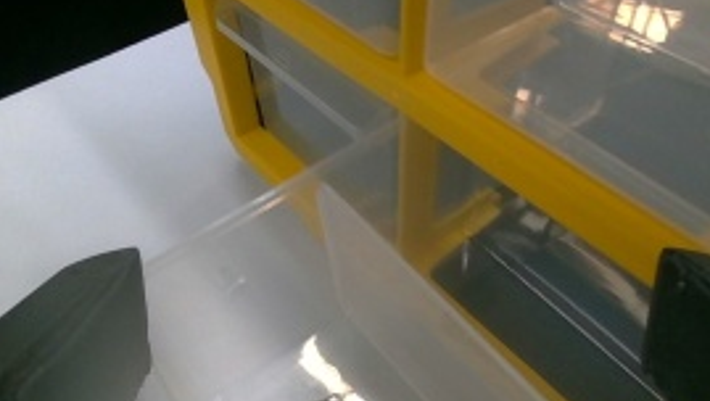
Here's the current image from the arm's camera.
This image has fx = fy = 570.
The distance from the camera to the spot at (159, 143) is 344 millimeters.
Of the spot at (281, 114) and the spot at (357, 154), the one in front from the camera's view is the spot at (357, 154).
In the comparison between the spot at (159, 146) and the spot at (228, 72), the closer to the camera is the spot at (228, 72).
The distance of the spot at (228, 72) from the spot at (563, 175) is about 187 millimeters.
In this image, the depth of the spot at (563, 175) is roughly 148 millimeters.
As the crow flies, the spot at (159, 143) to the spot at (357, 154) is 203 millimeters.
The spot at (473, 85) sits 165 millimeters from the camera.
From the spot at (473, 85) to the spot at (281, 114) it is 140 millimeters.
